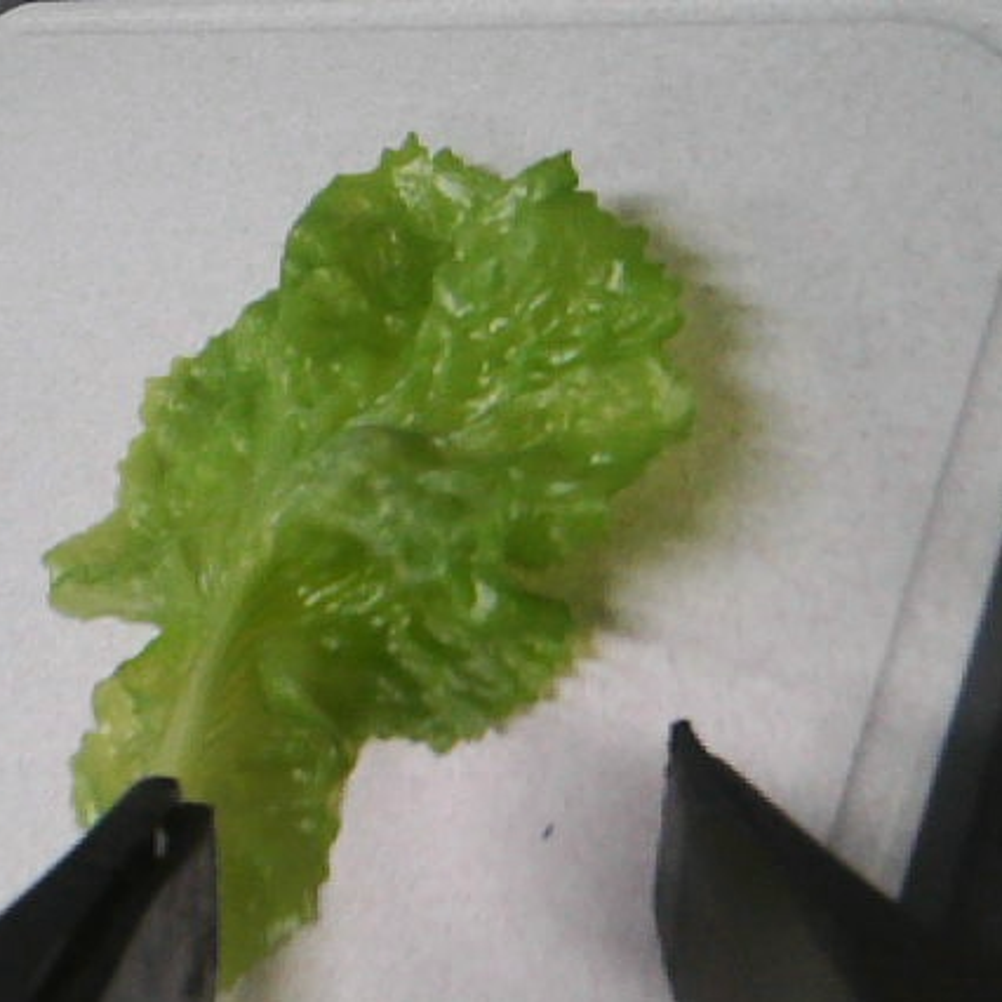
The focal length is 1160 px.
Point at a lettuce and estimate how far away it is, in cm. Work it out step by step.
Location: (417, 424)
Edge pixels: (112, 803), (626, 225)
Size in the image = √((626 - 112)² + (803 - 225)²) = 773 px
Physical size ≈ 12.8 cm
Depth = focal length × physical size / size in the image = 1160 × 12.8 / 773 = 19.2 cm
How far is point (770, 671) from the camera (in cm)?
17.4
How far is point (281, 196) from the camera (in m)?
0.257
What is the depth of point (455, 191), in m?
0.220
